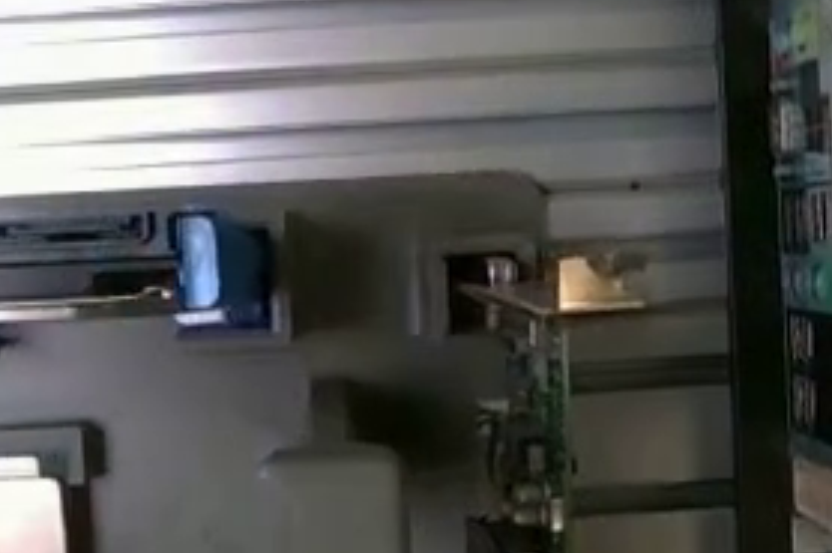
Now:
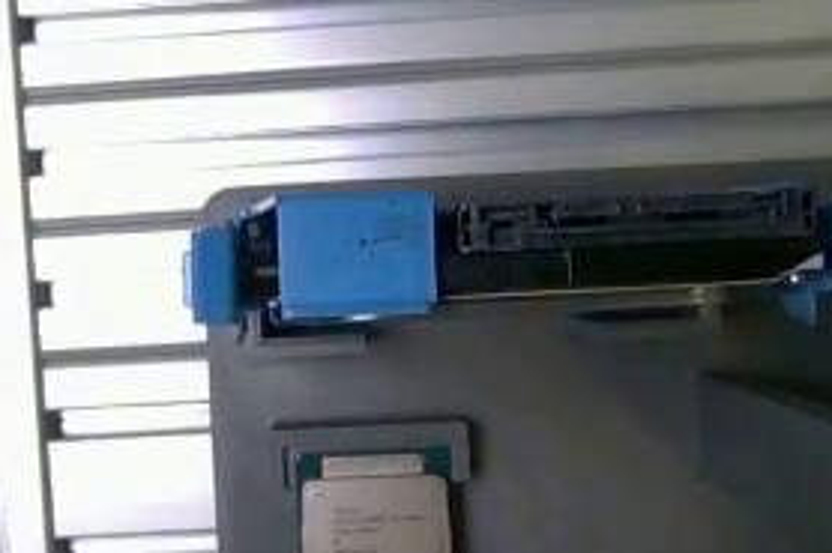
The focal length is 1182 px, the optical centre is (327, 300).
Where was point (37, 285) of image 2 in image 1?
out of view
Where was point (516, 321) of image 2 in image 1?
[139, 331]
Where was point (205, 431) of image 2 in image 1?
out of view
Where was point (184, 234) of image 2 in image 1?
out of view
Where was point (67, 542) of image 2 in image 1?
out of view
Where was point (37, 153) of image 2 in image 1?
out of view
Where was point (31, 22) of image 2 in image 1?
out of view
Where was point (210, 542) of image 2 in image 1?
out of view
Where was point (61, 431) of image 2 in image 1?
out of view
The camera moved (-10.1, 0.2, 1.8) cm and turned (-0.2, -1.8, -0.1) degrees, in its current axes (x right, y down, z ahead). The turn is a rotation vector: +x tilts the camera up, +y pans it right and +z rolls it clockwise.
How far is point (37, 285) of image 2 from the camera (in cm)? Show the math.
Match in image 1: out of view, so can't triangulate
Depth ≈ 35.9 cm
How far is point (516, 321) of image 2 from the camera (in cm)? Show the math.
Match in image 1: (139, 331)
Lens distortion: small
Without the rotation = (139, 331) rotated by (0.2, 1.8, 0.1) degrees = (177, 326)
Disparity in x = 177 − 516 = -339 px
Pixels from centre = 177 − 327 = -150 px
Depth = (focal length × move right − pixels from centre × move ahead) ÷ disparity = (1182 × (-10.1) − (-150) × 1.8) ÷ (-339) = (-11938.2 − (-270)) ÷ (-339) = -11668.2 ÷ (-339) = 34.4 cm
